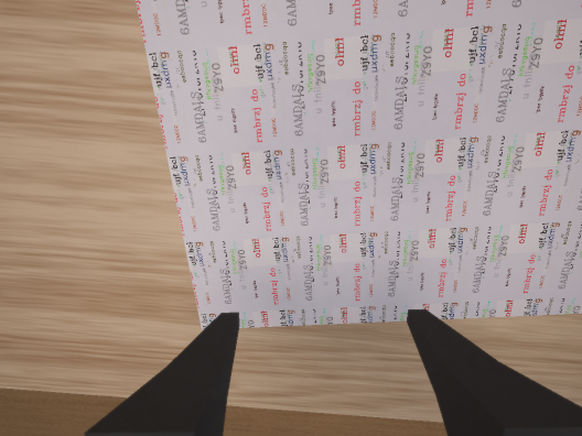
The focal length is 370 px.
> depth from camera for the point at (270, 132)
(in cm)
19.4 centimeters.
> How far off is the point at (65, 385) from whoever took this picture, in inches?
10.4 inches.
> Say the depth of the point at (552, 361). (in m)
0.246 meters.
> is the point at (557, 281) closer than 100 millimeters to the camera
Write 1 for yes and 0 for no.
0
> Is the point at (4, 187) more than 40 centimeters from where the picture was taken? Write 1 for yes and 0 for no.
0
